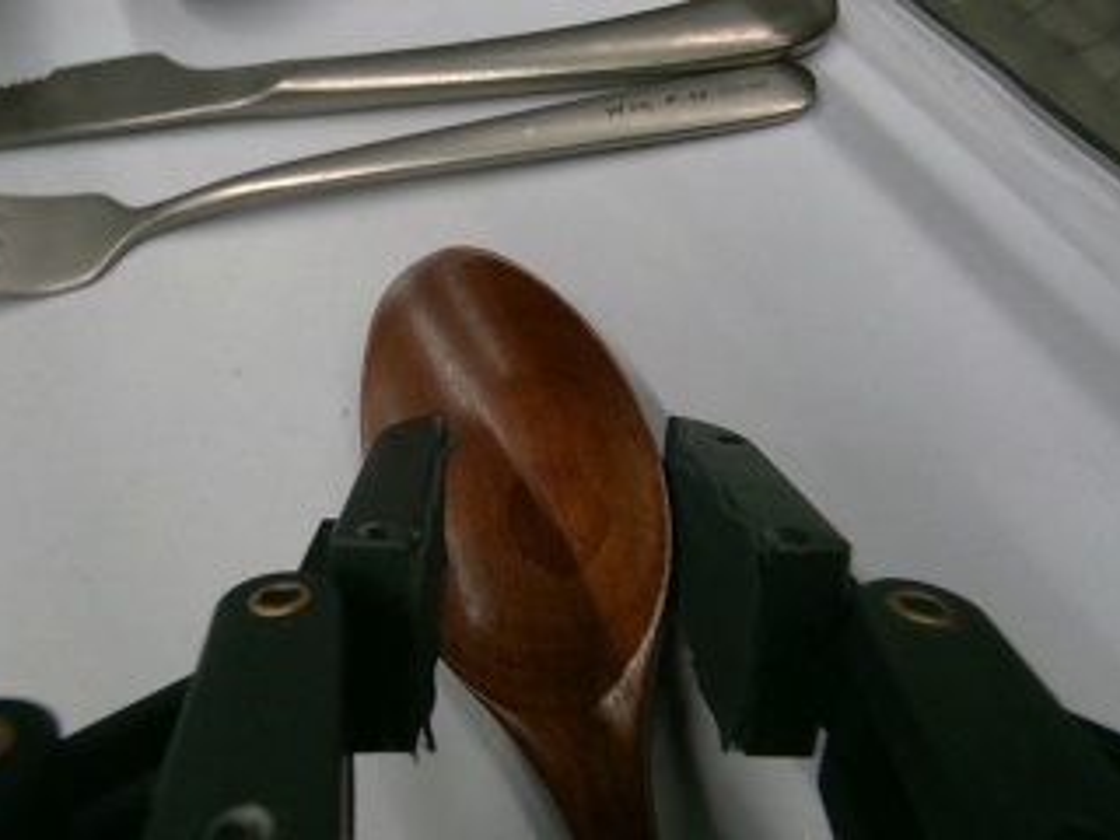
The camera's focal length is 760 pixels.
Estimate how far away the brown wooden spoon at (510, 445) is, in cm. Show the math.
Actual span ~ 7.1 cm
Edge pixels: (436, 253), (642, 785)
Span in pixels = sqrt((642 - 436)**2 + (785 - 253)**2) = 570 px
Depth = focal length * actual span / span in pixels = 760 * 7.1 / 570 = 9.5 cm
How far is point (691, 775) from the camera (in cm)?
9.9
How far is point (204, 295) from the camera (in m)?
0.141
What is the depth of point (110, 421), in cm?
13.3
